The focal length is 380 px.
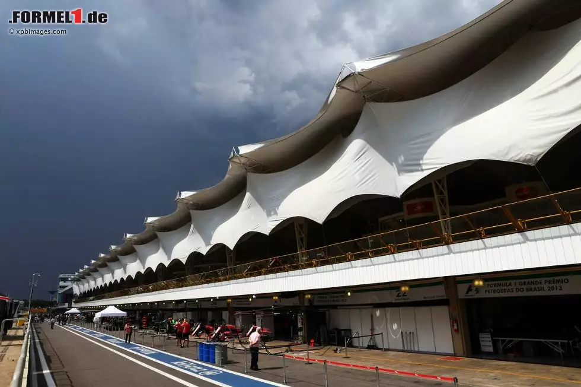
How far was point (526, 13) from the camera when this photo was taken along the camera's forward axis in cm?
1552

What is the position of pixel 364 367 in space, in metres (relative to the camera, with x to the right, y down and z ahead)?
(3.15, 7.41, 16.27)

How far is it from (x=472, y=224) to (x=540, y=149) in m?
3.49

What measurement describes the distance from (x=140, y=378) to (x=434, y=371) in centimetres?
1159

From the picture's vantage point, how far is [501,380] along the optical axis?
12.9 metres

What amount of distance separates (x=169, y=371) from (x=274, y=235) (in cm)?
2316

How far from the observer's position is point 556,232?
40.5 ft

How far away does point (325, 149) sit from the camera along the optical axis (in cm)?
2541

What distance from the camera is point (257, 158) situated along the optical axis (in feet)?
96.2

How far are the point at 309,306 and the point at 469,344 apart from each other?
36.3ft

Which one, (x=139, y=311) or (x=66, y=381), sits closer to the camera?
(x=66, y=381)

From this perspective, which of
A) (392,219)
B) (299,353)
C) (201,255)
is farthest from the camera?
(201,255)

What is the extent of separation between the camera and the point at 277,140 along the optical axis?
27.1 meters

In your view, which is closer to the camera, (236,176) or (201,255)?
(236,176)

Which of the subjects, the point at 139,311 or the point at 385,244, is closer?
the point at 385,244

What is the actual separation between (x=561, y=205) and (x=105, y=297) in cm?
8363

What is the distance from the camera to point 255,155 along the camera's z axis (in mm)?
28781

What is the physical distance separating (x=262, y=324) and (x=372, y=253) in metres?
16.6

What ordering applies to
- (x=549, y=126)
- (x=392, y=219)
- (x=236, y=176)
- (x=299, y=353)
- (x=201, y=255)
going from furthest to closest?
1. (x=201, y=255)
2. (x=236, y=176)
3. (x=392, y=219)
4. (x=299, y=353)
5. (x=549, y=126)

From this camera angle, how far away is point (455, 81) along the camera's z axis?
20219mm

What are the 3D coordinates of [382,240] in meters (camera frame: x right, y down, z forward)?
(4.39, 2.26, 18.27)

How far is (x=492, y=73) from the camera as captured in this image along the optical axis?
1571 centimetres

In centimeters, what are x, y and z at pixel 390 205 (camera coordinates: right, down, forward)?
(764, 88, 2914)
